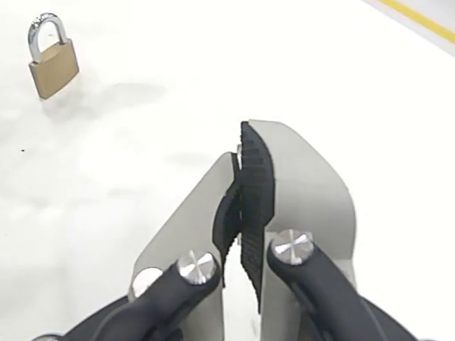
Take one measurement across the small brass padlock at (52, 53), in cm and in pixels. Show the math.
True size ≈ 3.9 cm
Opposite edges: (32, 60), (73, 46)
Size in the image = √((73 - 32)² + (60 - 46)²) = 43 px
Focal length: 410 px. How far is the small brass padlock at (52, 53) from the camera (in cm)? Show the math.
Distance from the camera = focal length · true size / size in the image = 410 · 3.9 / 43 = 37.2 cm
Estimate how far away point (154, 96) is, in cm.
35.4
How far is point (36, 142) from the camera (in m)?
0.309
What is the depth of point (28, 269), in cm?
23.6
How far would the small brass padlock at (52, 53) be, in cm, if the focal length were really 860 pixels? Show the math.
Distance from the camera = focal length · true size / size in the image = 860 · 3.9 / 43 = 78.0 cm
